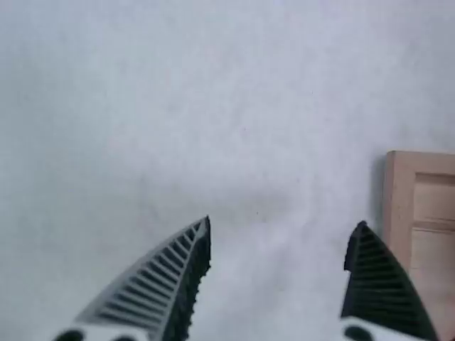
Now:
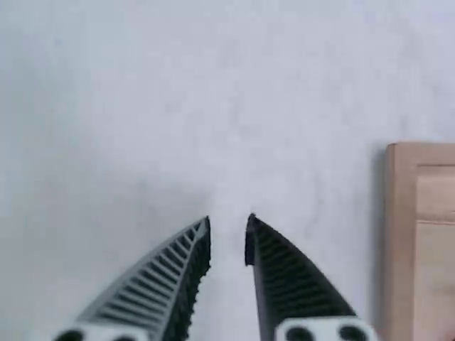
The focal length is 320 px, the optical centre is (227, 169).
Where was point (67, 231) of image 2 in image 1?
[65, 227]
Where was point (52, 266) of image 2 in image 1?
[47, 261]
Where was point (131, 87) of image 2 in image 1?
[134, 84]
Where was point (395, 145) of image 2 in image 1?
[395, 153]
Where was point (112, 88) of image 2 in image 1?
[115, 85]
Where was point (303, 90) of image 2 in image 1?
[307, 95]
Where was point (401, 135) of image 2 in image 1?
[401, 143]
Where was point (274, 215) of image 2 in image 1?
[273, 218]
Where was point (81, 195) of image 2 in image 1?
[80, 190]
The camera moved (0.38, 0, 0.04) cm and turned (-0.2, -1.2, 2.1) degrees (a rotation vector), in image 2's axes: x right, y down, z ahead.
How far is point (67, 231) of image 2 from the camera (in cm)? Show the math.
Match in image 1: (65, 227)
Lens distortion: small
With the camera's turn undone = (65, 227) rotated by (0.2, 1.2, -2.1) degrees = (76, 231)
Shift in x = 76 − 67 = 9 px, too small to triangulate
Depth ≈ 16.6 cm
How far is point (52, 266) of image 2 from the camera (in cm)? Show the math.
Match in image 1: (47, 261)
Lens distortion: small
With the camera's turn undone = (47, 261) rotated by (0.2, 1.2, -2.1) degrees = (59, 265)
Shift in x = 59 − 52 = 7 px, too small to triangulate
Depth ≈ 16.6 cm
